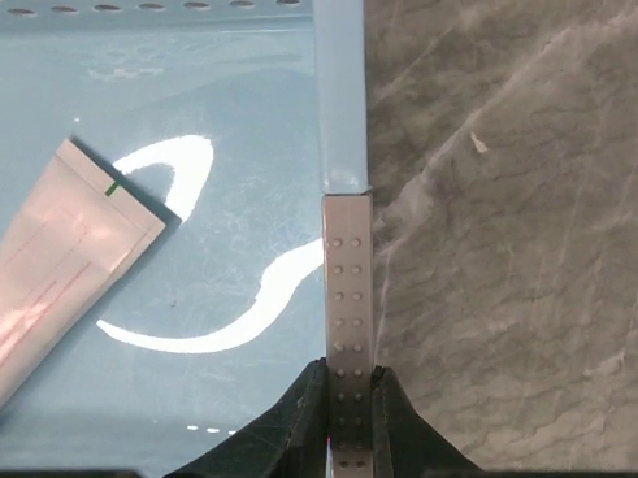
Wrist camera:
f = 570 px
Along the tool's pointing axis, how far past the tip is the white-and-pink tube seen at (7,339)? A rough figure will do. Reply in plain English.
The forward offset of the white-and-pink tube seen at (7,339) from the gripper's fingertips along the tool axis is 5 cm.
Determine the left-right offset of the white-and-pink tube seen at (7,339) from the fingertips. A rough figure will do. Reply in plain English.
The left-right offset of the white-and-pink tube seen at (7,339) with respect to the end effector is 14 cm to the left.
